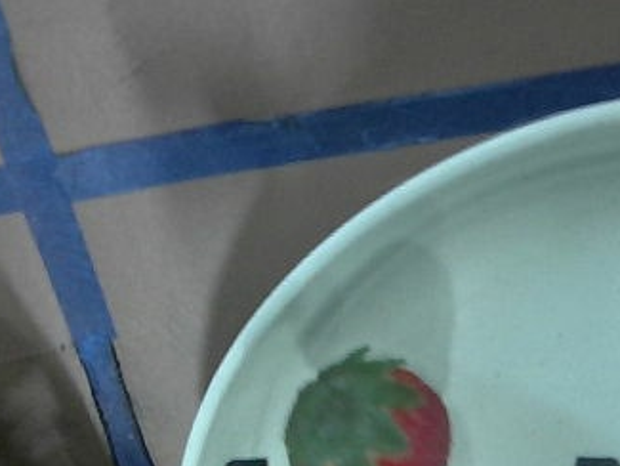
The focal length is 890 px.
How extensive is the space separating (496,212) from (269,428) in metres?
0.064

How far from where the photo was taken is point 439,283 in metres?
0.172

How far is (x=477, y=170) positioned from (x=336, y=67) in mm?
35

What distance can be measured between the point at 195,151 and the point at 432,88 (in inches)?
1.83

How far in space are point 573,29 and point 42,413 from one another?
138mm

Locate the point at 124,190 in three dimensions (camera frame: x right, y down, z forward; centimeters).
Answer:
(-3.6, -0.8, 17.8)

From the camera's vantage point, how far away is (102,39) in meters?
0.165

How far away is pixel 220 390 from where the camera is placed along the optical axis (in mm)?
165

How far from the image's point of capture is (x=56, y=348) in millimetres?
194

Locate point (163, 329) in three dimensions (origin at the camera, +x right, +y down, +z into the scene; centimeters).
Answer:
(-3.1, 2.1, 19.1)

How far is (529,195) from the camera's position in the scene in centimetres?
16.0

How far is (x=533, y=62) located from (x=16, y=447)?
0.464ft

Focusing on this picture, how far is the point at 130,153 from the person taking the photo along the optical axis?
17.4 centimetres

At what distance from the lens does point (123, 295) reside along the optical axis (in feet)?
0.617

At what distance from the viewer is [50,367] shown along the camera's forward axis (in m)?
0.196

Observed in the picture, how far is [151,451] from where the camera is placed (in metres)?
0.206

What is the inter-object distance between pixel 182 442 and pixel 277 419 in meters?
0.035

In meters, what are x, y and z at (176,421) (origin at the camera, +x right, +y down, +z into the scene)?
(-0.030, 0.043, 0.202)

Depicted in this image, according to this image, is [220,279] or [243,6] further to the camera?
[220,279]

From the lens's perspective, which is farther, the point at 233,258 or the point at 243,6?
the point at 233,258
